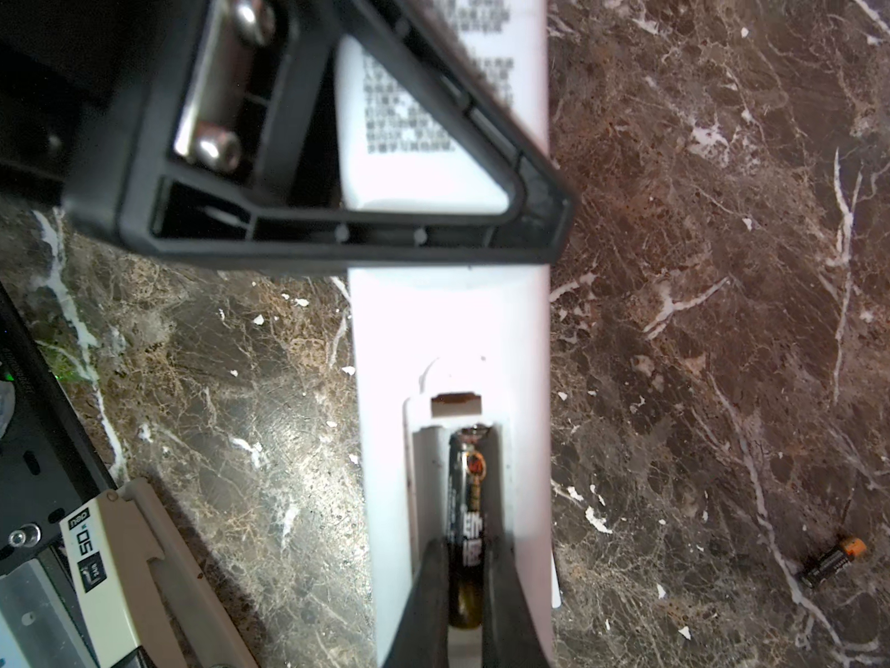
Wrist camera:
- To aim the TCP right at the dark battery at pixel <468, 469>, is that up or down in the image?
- up
